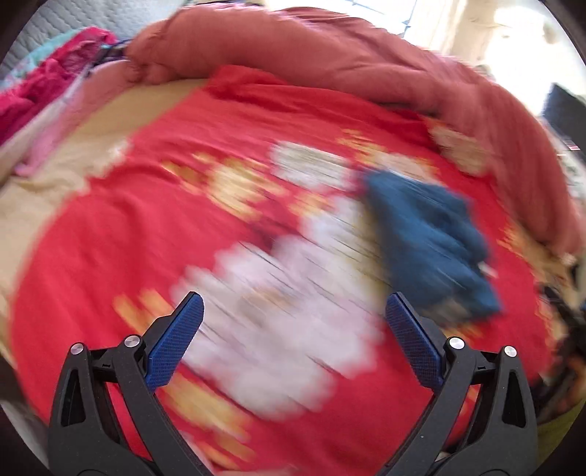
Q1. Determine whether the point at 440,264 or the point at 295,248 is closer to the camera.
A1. point at 440,264

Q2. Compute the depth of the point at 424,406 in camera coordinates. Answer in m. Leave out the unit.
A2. 0.117

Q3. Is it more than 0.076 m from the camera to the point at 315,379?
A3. yep

